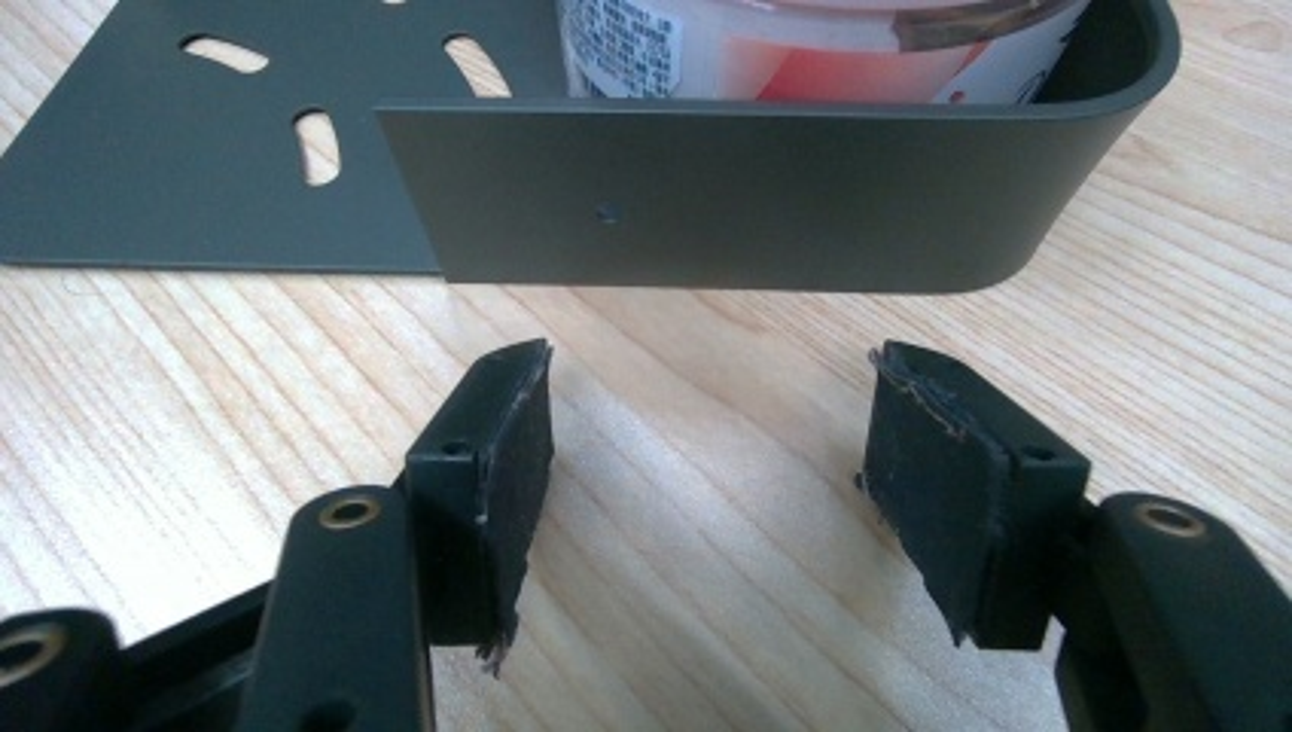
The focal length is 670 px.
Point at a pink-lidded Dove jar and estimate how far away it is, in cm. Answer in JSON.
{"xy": [882, 53], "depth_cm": 8.7}
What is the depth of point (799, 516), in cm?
10.5
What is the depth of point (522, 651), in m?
0.095
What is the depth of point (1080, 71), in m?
0.113
